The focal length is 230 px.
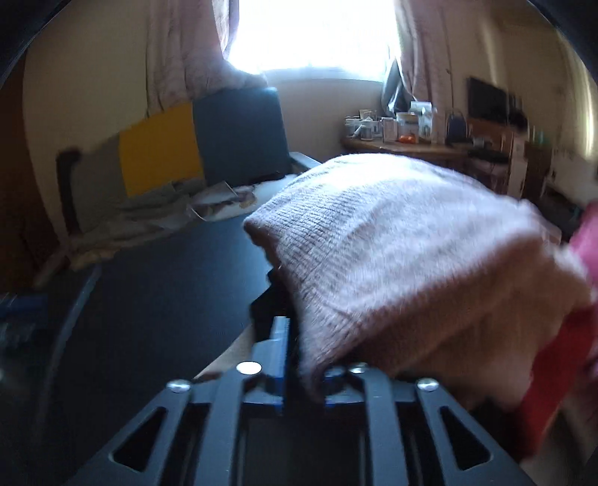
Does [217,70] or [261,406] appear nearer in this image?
[261,406]

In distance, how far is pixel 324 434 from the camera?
145 millimetres

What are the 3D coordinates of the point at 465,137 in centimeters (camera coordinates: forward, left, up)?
(118.4, -122.3, 90.4)

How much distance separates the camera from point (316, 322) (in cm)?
9.3

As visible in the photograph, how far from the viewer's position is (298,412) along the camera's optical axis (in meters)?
0.16

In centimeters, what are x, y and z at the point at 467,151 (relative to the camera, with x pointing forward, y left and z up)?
(99.6, -100.8, 65.3)

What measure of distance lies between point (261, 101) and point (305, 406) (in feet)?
3.47

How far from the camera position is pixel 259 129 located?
85.9cm

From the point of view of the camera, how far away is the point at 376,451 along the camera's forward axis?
1.54 inches

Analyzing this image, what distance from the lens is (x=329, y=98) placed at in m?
1.08

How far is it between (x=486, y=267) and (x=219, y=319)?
10.50 inches

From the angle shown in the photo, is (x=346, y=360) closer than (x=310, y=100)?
Yes

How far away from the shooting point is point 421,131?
40.61 inches

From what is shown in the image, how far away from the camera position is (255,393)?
0.216 feet

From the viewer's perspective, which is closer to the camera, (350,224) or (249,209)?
(350,224)

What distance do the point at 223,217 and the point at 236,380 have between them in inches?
27.56

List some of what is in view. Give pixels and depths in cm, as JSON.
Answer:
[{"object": "pale pink knit garment", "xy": [403, 247], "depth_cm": 9.5}, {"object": "dark desk", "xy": [157, 299], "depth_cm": 30.4}]

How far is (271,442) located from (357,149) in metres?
1.30
